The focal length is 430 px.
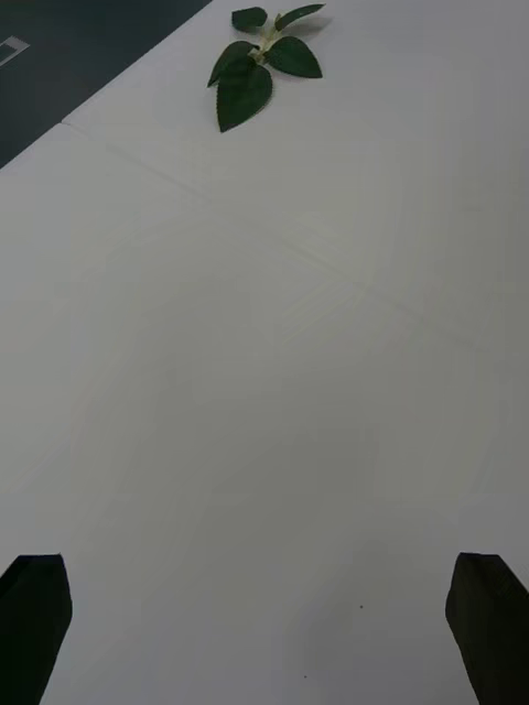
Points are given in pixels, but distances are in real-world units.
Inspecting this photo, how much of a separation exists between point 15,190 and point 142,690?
35.4 centimetres

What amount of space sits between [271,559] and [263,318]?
133mm

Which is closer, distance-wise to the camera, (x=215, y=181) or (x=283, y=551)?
(x=283, y=551)

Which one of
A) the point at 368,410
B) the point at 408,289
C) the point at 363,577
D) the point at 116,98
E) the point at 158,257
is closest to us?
the point at 363,577

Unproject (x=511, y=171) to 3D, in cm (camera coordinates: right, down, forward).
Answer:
(16.8, -12.2, 28.7)

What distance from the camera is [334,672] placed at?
0.184 m

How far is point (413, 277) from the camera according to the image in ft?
0.860

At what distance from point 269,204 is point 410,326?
0.431 feet

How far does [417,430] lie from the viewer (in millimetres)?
223

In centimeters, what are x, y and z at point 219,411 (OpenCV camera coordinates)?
(-2.4, 3.3, 24.2)

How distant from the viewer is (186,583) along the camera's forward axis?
0.207 meters

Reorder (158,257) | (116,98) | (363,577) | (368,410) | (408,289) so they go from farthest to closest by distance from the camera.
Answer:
(116,98)
(158,257)
(408,289)
(368,410)
(363,577)

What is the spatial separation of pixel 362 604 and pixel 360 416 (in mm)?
88

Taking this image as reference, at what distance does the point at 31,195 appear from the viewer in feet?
1.116

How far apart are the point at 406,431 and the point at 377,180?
0.178 metres

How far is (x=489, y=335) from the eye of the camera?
0.240 meters

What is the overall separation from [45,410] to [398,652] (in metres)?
0.223

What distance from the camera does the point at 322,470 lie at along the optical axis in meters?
0.221

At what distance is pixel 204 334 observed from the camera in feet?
0.868

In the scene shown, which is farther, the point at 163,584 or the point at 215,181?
the point at 215,181

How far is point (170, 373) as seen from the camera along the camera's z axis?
256mm

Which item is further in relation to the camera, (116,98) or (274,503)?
(116,98)

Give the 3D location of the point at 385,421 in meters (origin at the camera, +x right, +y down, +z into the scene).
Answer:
(0.065, 0.036, 0.227)
